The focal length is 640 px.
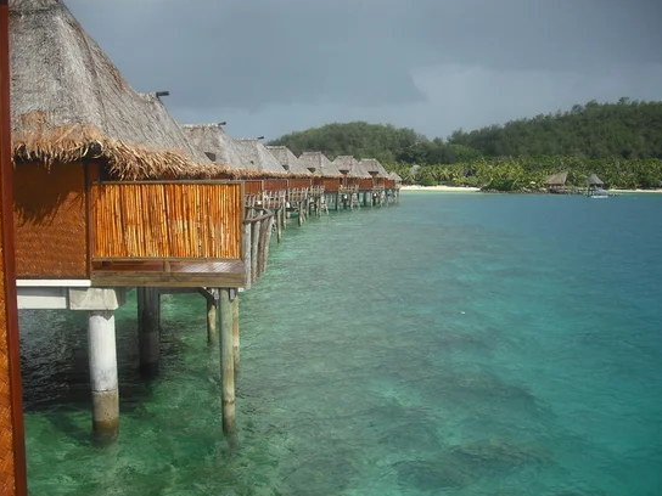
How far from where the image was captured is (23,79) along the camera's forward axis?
7.79 m

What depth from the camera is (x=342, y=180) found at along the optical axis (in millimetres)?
55037

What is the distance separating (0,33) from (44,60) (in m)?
4.88

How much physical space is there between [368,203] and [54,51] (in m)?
59.0

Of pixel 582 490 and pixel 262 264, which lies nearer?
pixel 582 490

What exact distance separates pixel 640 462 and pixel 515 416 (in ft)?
6.15

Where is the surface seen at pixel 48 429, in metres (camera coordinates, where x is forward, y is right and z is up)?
(8.73, -3.86, -2.48)

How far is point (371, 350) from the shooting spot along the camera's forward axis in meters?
13.0

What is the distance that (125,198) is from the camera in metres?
7.54

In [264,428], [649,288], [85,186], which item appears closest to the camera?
[85,186]

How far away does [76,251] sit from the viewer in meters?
7.58

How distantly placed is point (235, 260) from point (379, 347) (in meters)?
6.41

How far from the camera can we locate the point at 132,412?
9344mm

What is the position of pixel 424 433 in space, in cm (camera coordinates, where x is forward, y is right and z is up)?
(919, 135, -270)

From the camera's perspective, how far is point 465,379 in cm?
1148

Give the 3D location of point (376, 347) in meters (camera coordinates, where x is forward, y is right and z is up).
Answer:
(13.27, 0.96, -2.08)

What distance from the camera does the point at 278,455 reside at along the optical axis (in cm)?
830

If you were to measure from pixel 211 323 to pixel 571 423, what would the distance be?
6.66 meters

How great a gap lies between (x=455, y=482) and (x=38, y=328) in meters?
9.32

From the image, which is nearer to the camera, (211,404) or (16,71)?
(16,71)

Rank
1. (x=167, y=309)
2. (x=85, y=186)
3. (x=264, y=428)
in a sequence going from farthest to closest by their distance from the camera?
(x=167, y=309), (x=264, y=428), (x=85, y=186)

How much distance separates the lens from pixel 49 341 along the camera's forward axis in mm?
12382

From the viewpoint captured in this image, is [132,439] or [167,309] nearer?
[132,439]
